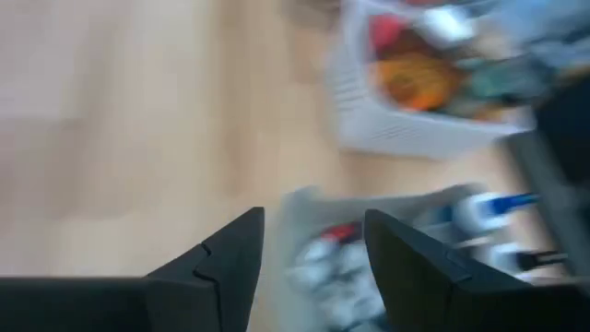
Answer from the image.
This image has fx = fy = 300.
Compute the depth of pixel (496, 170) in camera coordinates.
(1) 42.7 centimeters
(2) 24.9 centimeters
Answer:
(1) 42.7 centimeters
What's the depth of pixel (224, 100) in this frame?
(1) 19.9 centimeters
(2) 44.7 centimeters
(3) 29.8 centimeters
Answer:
(3) 29.8 centimeters
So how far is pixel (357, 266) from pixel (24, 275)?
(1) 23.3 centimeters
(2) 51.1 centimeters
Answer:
(1) 23.3 centimeters
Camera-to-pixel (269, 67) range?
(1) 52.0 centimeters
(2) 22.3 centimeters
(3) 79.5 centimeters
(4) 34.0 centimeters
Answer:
(4) 34.0 centimeters
